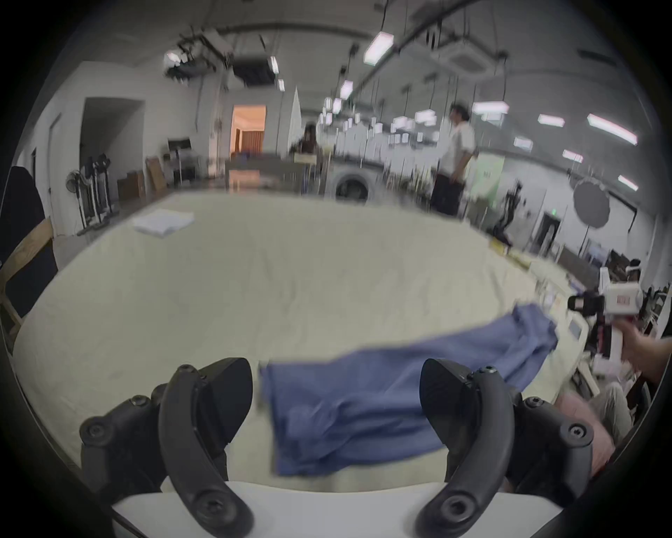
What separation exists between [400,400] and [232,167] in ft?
6.400

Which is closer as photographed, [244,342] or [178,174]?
[244,342]

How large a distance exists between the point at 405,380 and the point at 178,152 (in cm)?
606.6

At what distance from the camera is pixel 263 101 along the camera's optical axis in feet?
14.683

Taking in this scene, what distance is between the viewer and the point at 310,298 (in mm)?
340

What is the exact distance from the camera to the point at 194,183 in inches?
169.04

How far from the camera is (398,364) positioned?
0.250m

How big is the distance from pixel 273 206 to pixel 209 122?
20.080 ft

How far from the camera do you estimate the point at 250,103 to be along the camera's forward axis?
443.9cm

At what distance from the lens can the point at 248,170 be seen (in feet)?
4.989

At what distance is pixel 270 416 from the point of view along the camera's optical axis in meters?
0.163

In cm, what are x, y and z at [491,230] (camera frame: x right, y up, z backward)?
(344.6, 85.6, -350.3)

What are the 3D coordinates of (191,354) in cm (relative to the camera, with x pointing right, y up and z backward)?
(-18.5, -10.9, -19.4)

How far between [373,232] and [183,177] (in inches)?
229.51

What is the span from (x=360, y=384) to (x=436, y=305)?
26.0cm

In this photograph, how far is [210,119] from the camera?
387.0 cm

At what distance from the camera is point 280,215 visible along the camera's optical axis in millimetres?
688

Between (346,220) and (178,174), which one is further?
(178,174)

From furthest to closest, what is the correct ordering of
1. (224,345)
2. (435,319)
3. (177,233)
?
(177,233) > (435,319) > (224,345)

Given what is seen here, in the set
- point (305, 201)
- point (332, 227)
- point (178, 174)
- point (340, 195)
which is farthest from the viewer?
point (178, 174)

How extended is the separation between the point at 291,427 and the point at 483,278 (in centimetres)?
68.4

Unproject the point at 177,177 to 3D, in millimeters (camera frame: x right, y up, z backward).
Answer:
(-4221, 2448, -3794)
